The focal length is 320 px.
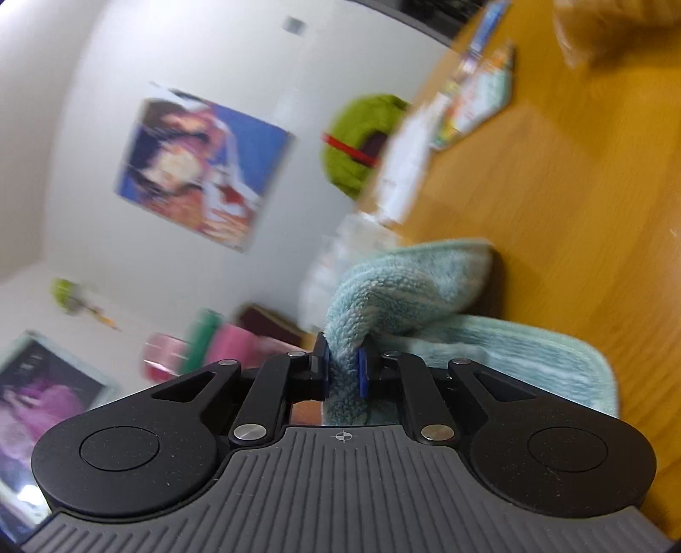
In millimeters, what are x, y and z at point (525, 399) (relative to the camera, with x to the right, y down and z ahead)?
(45, 33, 67)

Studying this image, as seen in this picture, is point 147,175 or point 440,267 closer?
point 440,267

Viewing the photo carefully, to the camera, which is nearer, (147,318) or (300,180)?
(300,180)

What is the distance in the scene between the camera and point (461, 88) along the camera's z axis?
0.354 m

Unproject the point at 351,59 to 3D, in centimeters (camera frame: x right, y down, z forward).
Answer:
(2.0, -106.6, 136.9)

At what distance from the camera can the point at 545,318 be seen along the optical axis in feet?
0.454

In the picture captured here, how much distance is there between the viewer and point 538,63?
0.663 ft

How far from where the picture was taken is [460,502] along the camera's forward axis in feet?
0.131

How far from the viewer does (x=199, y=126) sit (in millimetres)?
1429

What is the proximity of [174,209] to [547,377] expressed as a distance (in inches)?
72.50

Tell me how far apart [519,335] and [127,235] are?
205.2 centimetres

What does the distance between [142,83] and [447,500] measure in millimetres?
2039

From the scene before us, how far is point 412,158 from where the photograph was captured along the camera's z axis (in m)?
0.433

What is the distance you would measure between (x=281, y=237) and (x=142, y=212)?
0.863 meters

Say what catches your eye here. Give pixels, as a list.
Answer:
- teal fluffy cloth (408, 281)
- bottle (230, 345)

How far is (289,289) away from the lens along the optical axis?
5.834ft

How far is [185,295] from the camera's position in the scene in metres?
1.754

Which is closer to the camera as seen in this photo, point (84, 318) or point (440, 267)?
point (440, 267)
